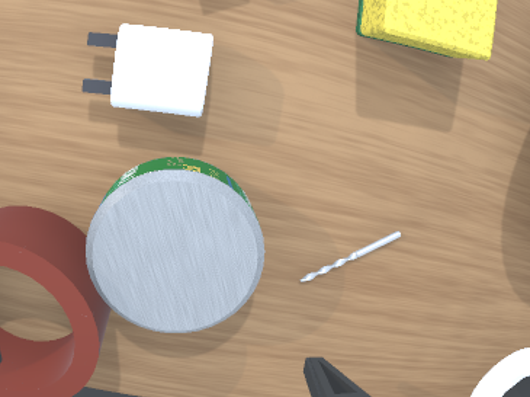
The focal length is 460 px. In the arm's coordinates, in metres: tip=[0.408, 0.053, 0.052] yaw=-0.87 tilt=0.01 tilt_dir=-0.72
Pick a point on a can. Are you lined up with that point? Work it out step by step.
Can: at (174, 246)
Going straight down, the gripper lands at: (161, 246)
Offset right in the image ≈ 0.006 m
Offset up in the image ≈ 0.000 m
Image right, in the arm's axes = (cos(yaw), sin(yaw)) = (cos(-0.87), sin(-0.87)) = (0.645, -0.764)
Image up, in the arm's axes = (-sin(yaw), cos(yaw)) = (0.764, 0.645)
Move = offset right × image right + offset up × image up = 0.006 × (0.645, -0.764) + 0.000 × (0.764, 0.645) = (0.004, -0.005) m
Goal = tip + move = (0.408, 0.053) + (0.004, -0.005) = (0.412, 0.048) m
Length of the move = √(0.004² + (-0.005)²) = 0.006 m
Lined up (within 0.02 m)? 0.006 < 0.02, so yes
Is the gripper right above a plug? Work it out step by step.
Plug: at (156, 69)
Going straight down, the gripper lands at: (161, 246)
Offset right in the image ≈ -0.005 m
Offset up in the image ≈ 0.078 m
Image right, in the arm's axes = (cos(yaw), sin(yaw)) = (cos(-0.87), sin(-0.87)) = (0.645, -0.764)
Image up, in the arm's axes = (-sin(yaw), cos(yaw)) = (0.764, 0.645)
Move = offset right × image right + offset up × image up = -0.005 × (0.645, -0.764) + 0.078 × (0.764, 0.645) = (0.056, 0.054) m
Goal = tip + move = (0.408, 0.053) + (0.056, 0.054) = (0.464, 0.107) m
Length of the move = √(0.056² + 0.054²) = 0.078 m
Lined up (within 0.02 m)? 0.078 ≥ 0.02, so no
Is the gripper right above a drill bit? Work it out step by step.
Drill bit: at (353, 255)
Going straight down, the gripper lands at: (161, 246)
Offset right in the image ≈ 0.106 m
Offset up in the image ≈ -0.017 m
Image right, in the arm's axes = (cos(yaw), sin(yaw)) = (cos(-0.87), sin(-0.87)) = (0.645, -0.764)
Image up, in the arm's axes = (-sin(yaw), cos(yaw)) = (0.764, 0.645)
Move = offset right × image right + offset up × image up = 0.106 × (0.645, -0.764) + (-0.017) × (0.764, 0.645) = (0.055, -0.092) m
Goal = tip + move = (0.408, 0.053) + (0.055, -0.092) = (0.463, -0.039) m
Length of the move = √(0.055² + (-0.092)²) = 0.107 m
Lined up (within 0.02 m)? 0.107 ≥ 0.02, so no
